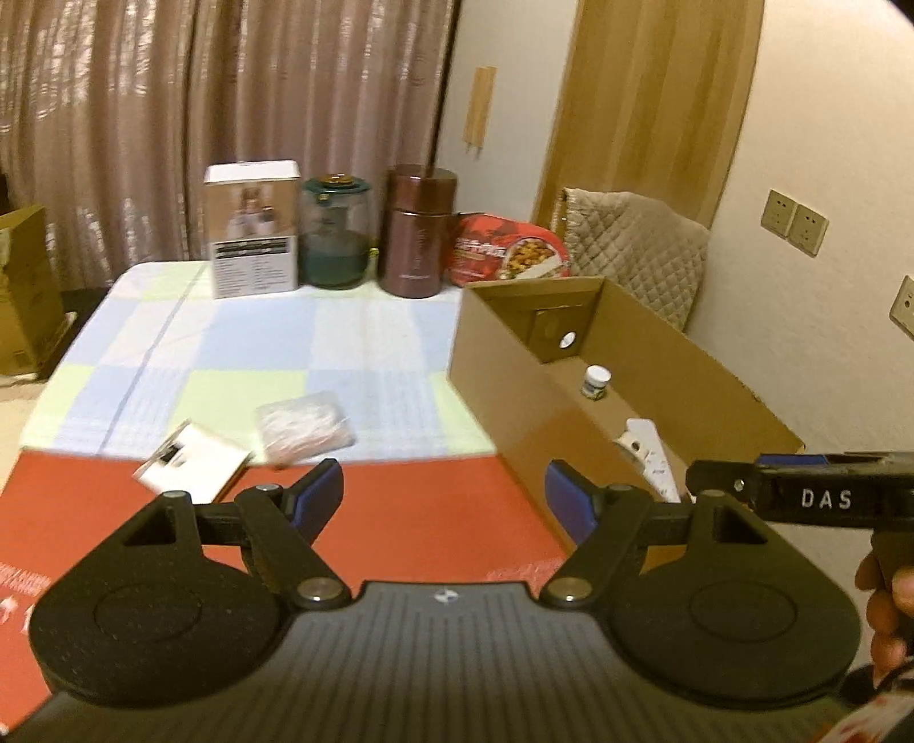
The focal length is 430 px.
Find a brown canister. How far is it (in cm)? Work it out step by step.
Location: (420, 228)
Opposite edges: (382, 228), (451, 235)
Span in pixels = sqrt((451 - 382)**2 + (235 - 228)**2) = 69 px
Physical span ~ 10.7 cm
Depth = focal length * physical span / span in pixels = 430 * 10.7 / 69 = 66.7 cm
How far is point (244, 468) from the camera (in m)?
0.363
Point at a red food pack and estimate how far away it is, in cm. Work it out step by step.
Location: (508, 248)
Opposite edges: (453, 251), (561, 240)
Span in pixels = sqrt((561 - 453)**2 + (251 - 240)**2) = 109 px
Physical span ~ 17.9 cm
Depth = focal length * physical span / span in pixels = 430 * 17.9 / 109 = 70.6 cm
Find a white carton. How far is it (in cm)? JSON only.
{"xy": [254, 228], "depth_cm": 54.1}
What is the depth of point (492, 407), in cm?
42.6
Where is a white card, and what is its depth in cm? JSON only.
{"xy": [191, 466], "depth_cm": 34.5}
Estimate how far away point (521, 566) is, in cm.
32.8
